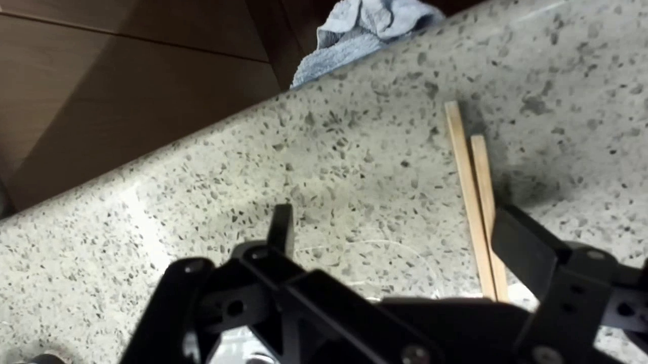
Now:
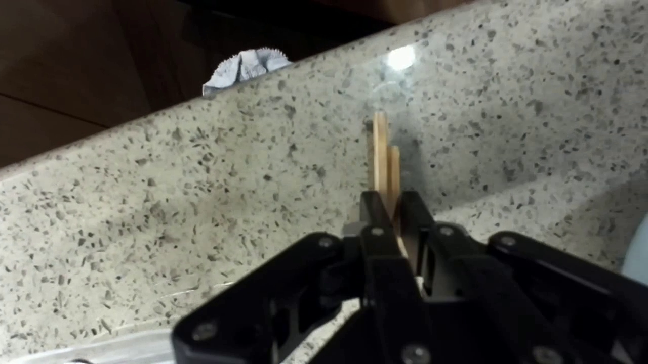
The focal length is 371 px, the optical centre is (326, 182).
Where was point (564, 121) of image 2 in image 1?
out of view
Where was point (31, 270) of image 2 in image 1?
[198, 239]
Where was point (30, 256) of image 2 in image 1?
[196, 228]
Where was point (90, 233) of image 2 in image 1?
[240, 212]
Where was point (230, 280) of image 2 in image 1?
[368, 262]
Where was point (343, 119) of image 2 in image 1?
[497, 97]
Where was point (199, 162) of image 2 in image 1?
[333, 147]
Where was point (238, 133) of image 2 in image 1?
[372, 117]
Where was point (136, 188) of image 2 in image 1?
[276, 173]
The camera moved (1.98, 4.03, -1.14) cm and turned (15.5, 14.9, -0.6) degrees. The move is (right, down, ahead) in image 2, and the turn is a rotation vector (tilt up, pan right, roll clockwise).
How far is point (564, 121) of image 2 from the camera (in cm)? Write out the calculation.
Same point in image 1: out of view, so can't triangulate
Estimated depth ≈ 18.3 cm
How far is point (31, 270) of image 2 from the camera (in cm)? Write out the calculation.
Same point in image 1: (198, 239)
Lens distortion: small
Without the rotation = (198, 239) rotated by (-15.5, -14.9, 0.6) degrees = (56, 365)
Shift in y = 365 - 270 = 95 px
Pixels from centre = 365 - 182 = 183 px
Depth = (focal length · move down - pixels from centre · move ahead) / shift = (371 · 4.03 - 183 · (-1.14)) / 95 = (1495.13 - (-208.62)) / 95 = 1703.75 / 95 = 17.9 cm
